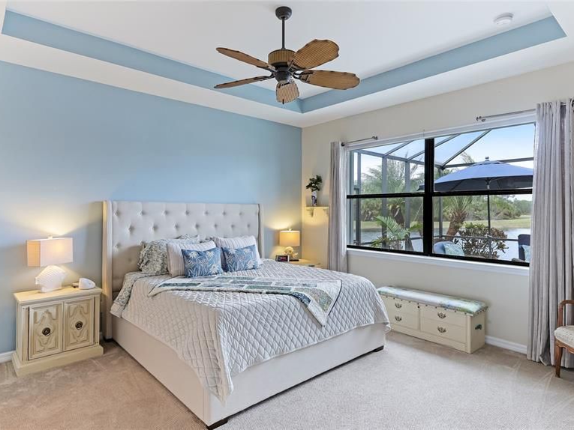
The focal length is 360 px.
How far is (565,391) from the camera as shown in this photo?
2692 millimetres

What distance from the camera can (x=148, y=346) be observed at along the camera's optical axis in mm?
2891

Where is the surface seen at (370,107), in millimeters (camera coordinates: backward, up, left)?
(-4520, 1350, -1039)

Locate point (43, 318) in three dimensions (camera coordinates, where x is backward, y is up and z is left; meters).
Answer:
(-2.99, -0.88, 2.06)

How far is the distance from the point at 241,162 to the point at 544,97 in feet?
11.0

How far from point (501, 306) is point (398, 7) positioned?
2.89m

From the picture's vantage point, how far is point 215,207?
14.7 ft

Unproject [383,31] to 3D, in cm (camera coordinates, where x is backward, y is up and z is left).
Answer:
(-300, 153, -80)

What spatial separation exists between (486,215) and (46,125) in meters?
4.44

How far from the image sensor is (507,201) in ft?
12.0

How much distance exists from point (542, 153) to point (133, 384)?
391cm

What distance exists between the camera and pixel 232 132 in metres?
4.74

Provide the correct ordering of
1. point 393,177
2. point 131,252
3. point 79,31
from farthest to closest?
point 393,177 > point 131,252 > point 79,31

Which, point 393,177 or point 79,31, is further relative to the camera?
point 393,177

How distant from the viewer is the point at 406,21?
2.84 meters

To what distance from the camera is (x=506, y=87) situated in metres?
3.50

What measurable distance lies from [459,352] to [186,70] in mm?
3862

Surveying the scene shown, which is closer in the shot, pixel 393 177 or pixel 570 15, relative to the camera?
pixel 570 15

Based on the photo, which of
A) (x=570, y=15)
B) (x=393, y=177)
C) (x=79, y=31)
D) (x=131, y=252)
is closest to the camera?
(x=570, y=15)

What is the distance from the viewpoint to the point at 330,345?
2.95 metres

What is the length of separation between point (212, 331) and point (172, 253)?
1.45 meters

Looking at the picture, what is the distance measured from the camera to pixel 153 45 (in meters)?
3.23

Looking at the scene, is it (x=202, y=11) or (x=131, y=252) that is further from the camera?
(x=131, y=252)
